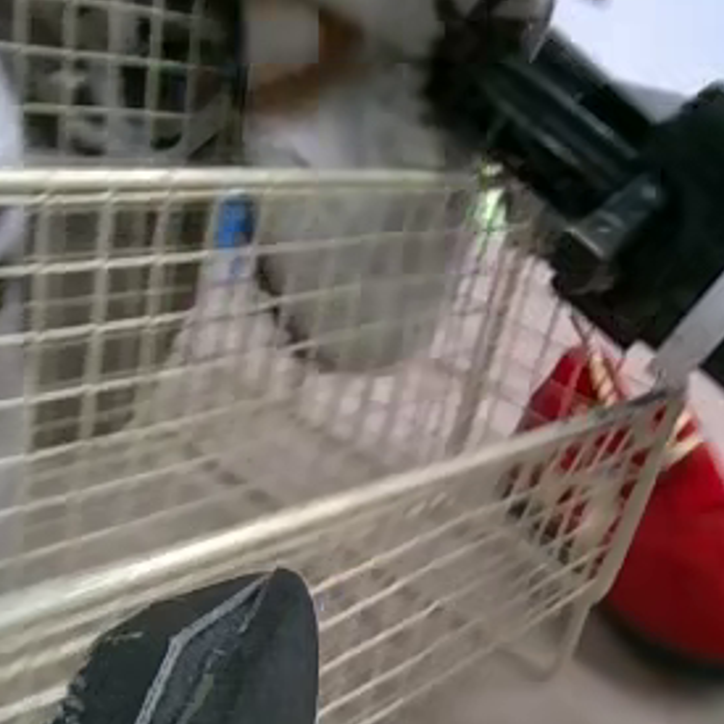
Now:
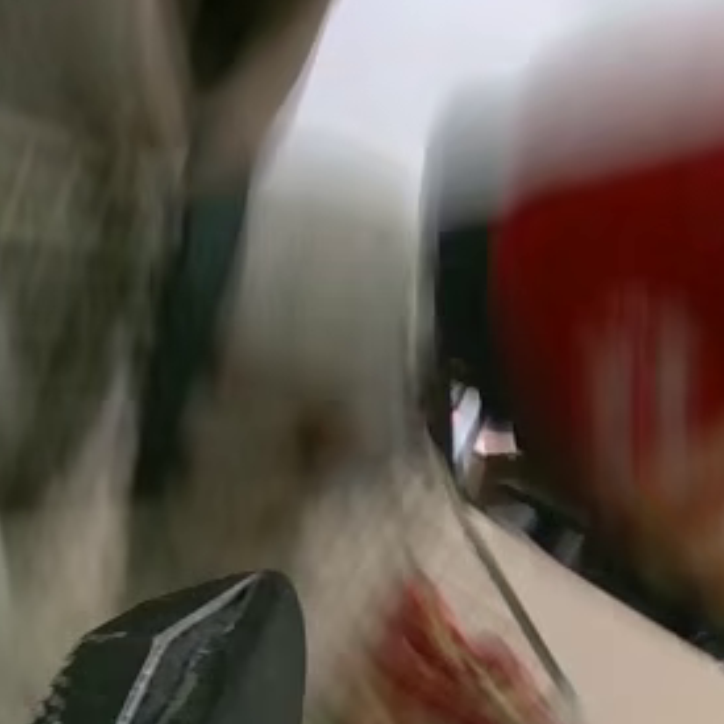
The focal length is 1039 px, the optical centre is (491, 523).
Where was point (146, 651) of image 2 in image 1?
on the gripper
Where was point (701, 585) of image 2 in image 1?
moved
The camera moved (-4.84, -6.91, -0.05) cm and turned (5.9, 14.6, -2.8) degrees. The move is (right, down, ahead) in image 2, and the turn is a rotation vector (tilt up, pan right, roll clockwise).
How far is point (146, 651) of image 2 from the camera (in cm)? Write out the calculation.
In image 1: it moves with the camera, so can't triangulate
Depth by eye ≈ 7.2 cm
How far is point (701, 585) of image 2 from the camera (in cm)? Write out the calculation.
In image 1: it moved, so can't triangulate
Depth by eye ≈ 17.0 cm
